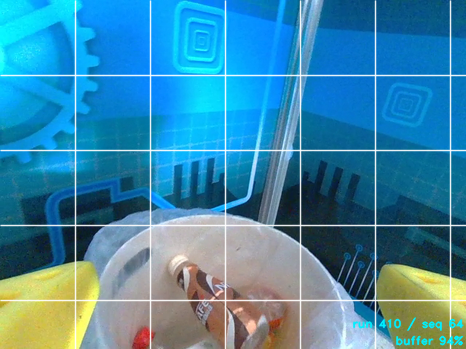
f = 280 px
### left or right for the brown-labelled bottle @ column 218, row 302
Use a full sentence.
In this image, the brown-labelled bottle @ column 218, row 302 sits on the gripper's left.

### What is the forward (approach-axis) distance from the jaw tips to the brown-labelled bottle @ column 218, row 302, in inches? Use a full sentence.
The approach-axis offset between the TCP and the brown-labelled bottle @ column 218, row 302 is 6.5 inches.

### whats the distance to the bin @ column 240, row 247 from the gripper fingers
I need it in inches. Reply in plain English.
Distance from the fingertips to the bin @ column 240, row 247: 13.9 inches.

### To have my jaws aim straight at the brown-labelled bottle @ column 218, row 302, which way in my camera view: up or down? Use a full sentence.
To face the brown-labelled bottle @ column 218, row 302 head-on, the arm should shift in its camera frame down.

